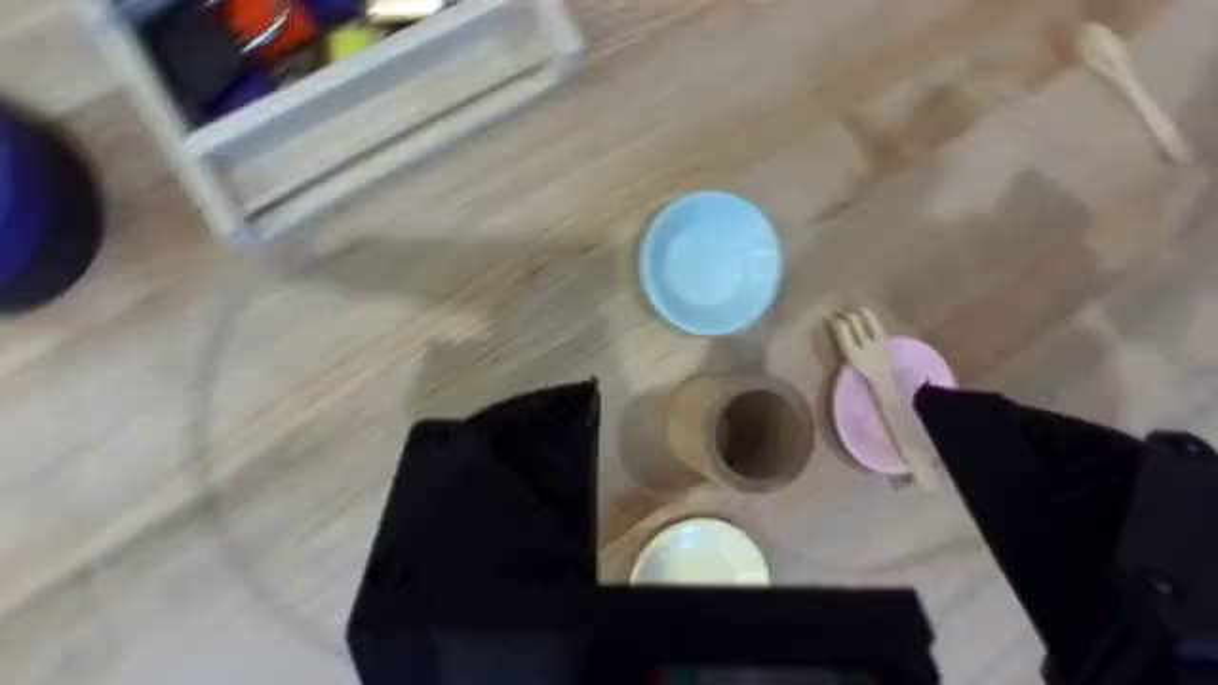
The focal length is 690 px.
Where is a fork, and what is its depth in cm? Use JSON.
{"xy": [880, 381], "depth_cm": 39.6}
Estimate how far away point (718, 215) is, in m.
0.38
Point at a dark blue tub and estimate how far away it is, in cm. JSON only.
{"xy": [35, 210], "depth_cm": 27.3}
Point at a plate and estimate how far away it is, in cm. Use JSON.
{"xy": [880, 423], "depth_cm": 40.1}
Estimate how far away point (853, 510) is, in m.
0.40
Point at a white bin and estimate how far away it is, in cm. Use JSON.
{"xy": [343, 77], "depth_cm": 30.9}
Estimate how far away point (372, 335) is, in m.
0.35
